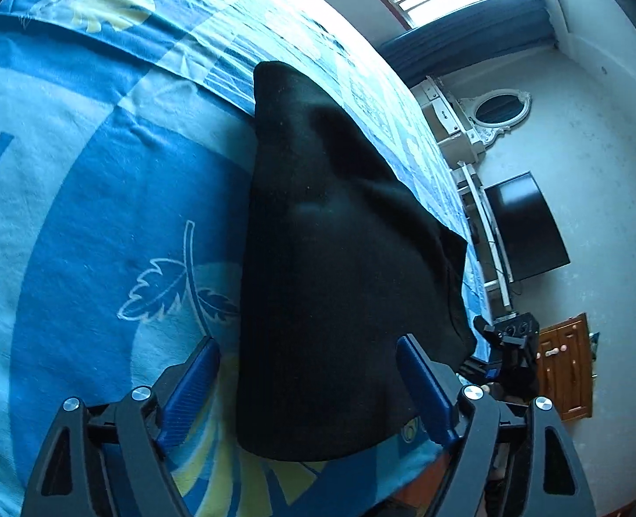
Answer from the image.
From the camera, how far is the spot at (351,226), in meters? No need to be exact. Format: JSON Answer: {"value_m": 0.16}
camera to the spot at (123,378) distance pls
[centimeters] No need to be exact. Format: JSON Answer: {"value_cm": 7}
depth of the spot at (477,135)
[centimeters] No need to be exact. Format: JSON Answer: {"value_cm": 219}
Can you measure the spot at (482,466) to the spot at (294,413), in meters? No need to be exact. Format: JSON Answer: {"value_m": 0.08}
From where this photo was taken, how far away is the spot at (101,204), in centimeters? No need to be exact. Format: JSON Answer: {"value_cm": 9}
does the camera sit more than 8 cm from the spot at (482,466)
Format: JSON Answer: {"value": false}
